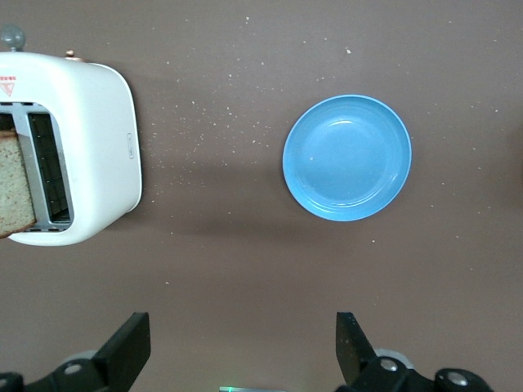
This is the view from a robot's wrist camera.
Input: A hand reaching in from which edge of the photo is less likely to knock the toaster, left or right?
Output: Right
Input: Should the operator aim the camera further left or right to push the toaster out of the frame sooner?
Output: Right
